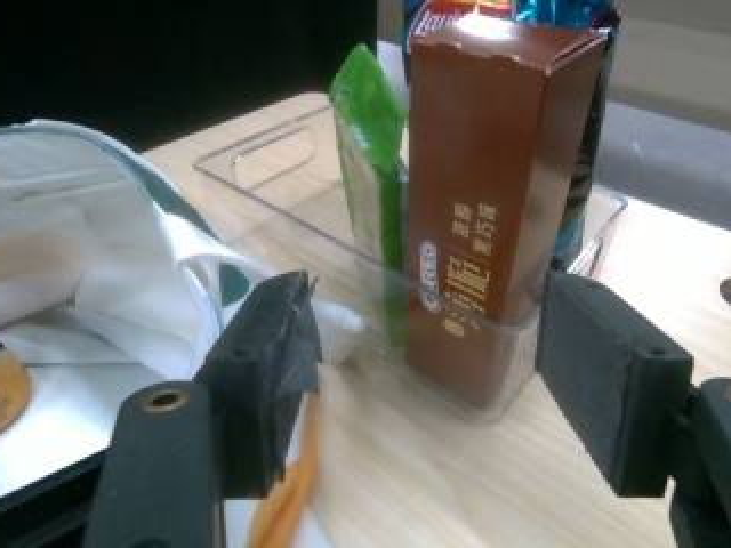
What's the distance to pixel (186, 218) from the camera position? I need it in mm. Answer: The distance between the lens and pixel (186, 218) is 192 millimeters.
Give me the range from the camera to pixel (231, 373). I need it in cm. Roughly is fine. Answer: The depth of pixel (231, 373) is 7 centimeters.
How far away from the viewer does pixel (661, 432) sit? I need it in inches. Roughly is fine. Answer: The camera sees pixel (661, 432) at a depth of 3 inches.
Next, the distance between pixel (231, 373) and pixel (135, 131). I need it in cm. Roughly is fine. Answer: Pixel (231, 373) and pixel (135, 131) sit about 143 centimeters from each other.
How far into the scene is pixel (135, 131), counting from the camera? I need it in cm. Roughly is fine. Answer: The z-distance from the camera to pixel (135, 131) is 131 centimeters.
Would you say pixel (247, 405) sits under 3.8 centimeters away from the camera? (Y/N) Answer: N
